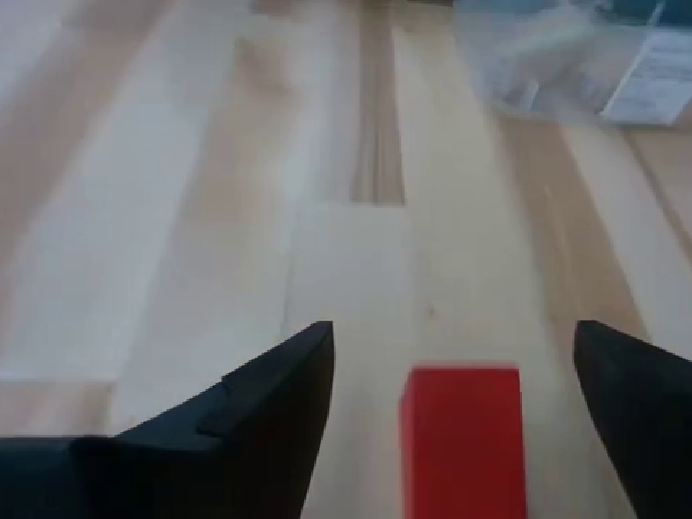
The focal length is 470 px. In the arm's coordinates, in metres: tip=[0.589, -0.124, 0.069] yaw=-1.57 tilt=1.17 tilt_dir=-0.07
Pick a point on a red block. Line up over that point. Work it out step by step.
Red block: at (463, 438)
Spot straight below the gripper: (435, 396)
Gap right in the image ≈ 0.007 m
Gap up in the image ≈ -0.011 m
Image right, in the arm's axes = (cos(yaw), sin(yaw)) = (cos(-1.57), sin(-1.57)) = (0.001, -1.000)
Image up, in the arm's axes = (-sin(yaw), cos(yaw)) = (1.000, 0.001)
Move = gap right × image right + gap up × image up = 0.007 × (0.001, -1.000) + (-0.011) × (1.000, 0.001) = (-0.011, -0.007) m
Goal = tip + move = (0.589, -0.124) + (-0.011, -0.007) = (0.578, -0.131) m
Length of the move = √((-0.011)² + (-0.007)²) = 0.013 m
Lined up before the move (within 0.02 m)? 0.013 < 0.02, so yes
